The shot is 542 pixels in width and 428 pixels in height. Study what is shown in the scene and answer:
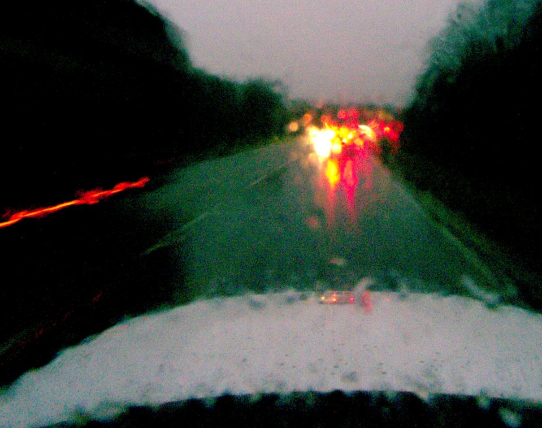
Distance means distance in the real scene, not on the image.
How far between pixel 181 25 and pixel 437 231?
6.08 meters

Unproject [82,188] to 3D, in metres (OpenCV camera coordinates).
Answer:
(-2.35, -0.36, 5.92)

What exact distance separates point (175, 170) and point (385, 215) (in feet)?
88.5

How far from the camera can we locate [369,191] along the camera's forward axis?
33.7 metres

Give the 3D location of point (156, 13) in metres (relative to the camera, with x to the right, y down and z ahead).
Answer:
(-2.00, -3.45, 7.44)

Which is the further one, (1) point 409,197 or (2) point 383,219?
(2) point 383,219

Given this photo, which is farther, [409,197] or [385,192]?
[385,192]

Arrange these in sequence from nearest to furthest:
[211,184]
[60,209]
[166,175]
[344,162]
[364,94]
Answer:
1. [60,209]
2. [166,175]
3. [211,184]
4. [344,162]
5. [364,94]

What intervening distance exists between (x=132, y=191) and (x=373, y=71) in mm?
28298

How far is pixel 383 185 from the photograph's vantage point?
3337 cm

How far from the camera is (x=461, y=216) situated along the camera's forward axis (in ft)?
24.5

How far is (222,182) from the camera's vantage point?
41.4ft

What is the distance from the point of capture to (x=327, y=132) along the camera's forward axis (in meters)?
69.7

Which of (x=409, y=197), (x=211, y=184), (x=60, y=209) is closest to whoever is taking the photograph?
(x=60, y=209)

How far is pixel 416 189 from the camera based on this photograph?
10476 millimetres

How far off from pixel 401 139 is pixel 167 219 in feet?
92.3

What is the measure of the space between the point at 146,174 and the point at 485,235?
556cm

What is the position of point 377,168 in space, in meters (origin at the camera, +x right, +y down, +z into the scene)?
(8.41, -3.43, 33.47)

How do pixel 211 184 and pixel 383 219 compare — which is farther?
pixel 383 219

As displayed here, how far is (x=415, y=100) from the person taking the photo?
31.5 m

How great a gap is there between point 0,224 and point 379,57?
3139cm

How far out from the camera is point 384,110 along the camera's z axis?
32.3 metres

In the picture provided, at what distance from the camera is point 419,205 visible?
8.68 meters
